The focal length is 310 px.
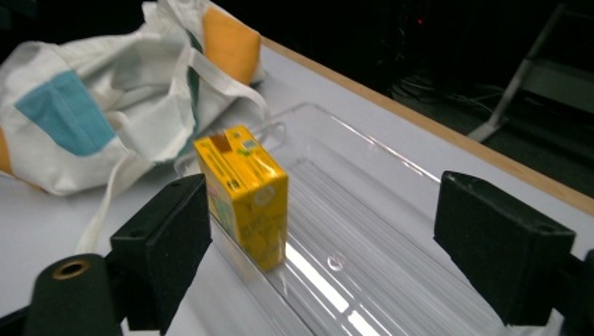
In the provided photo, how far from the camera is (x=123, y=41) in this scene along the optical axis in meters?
0.40

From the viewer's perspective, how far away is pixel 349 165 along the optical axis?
1.211 ft

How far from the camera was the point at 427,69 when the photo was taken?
6.683 feet

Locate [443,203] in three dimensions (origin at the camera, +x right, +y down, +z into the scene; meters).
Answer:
(0.045, 0.011, 0.093)

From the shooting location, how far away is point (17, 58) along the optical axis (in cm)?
37.8

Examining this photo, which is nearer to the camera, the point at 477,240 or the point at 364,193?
the point at 477,240

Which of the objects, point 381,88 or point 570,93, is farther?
point 381,88

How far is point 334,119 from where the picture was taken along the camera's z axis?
0.43 m

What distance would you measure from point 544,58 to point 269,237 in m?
1.68

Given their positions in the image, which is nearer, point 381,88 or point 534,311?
point 534,311

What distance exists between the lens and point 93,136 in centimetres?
28.3

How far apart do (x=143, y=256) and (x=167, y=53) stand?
43.4cm

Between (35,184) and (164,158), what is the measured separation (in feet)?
0.39

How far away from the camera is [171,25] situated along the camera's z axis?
1.576 feet

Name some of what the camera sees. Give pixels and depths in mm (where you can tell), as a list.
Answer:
- clear plastic tray [392, 231]
- crumpled white tote bag [98, 105]
- yellow juice carton [245, 193]: 184 mm

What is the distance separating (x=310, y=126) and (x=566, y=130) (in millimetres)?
1858

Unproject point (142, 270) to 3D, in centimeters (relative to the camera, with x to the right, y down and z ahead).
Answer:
(-3.1, 2.1, 6.2)

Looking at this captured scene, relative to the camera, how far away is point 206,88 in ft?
1.28
